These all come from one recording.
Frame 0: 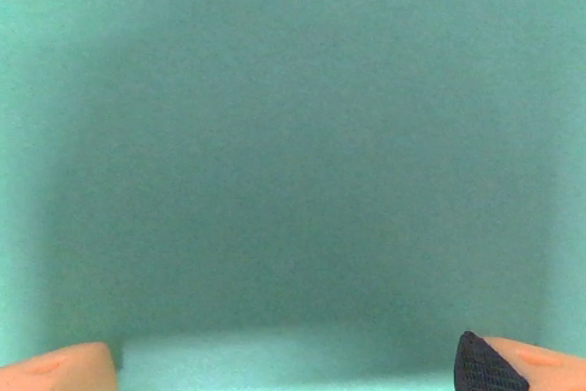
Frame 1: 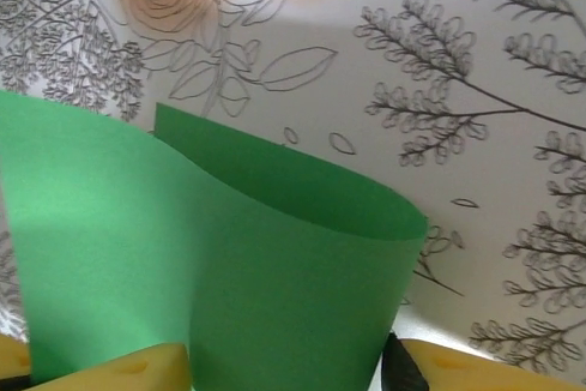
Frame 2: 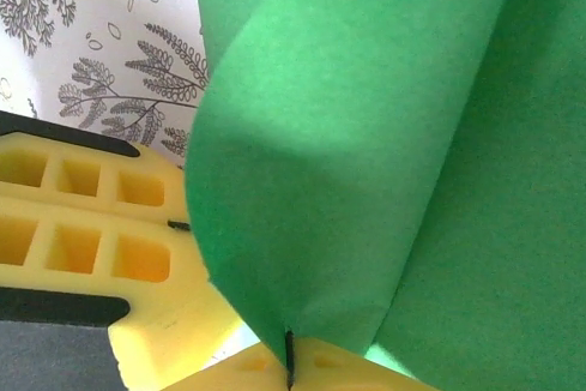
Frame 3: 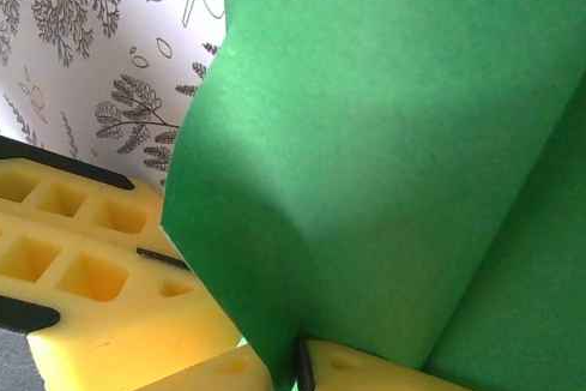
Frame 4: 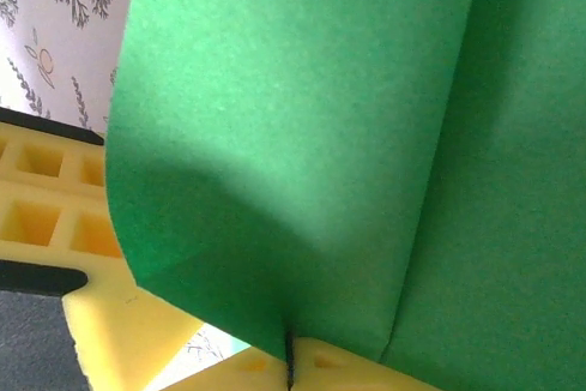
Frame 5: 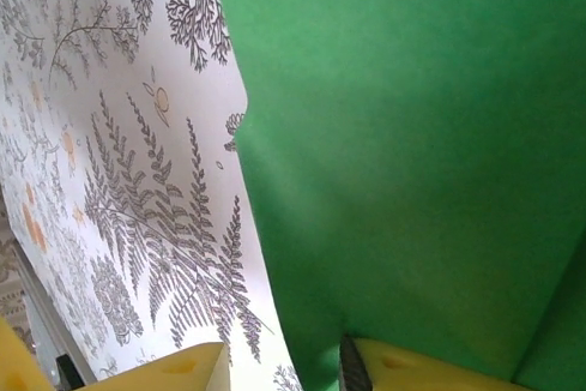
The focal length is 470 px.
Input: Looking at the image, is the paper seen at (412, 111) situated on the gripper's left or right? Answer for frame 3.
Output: Right.
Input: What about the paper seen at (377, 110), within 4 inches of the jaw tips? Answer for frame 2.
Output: Yes.
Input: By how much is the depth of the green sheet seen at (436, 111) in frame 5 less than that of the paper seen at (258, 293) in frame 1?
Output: 1 inch.
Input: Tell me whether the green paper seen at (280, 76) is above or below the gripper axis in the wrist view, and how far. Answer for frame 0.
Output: 2 inches up.
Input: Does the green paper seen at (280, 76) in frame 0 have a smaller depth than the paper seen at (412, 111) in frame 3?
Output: No.
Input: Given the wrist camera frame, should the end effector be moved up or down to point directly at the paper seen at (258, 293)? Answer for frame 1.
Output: Up.
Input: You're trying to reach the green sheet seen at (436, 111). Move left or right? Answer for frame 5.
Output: Right.
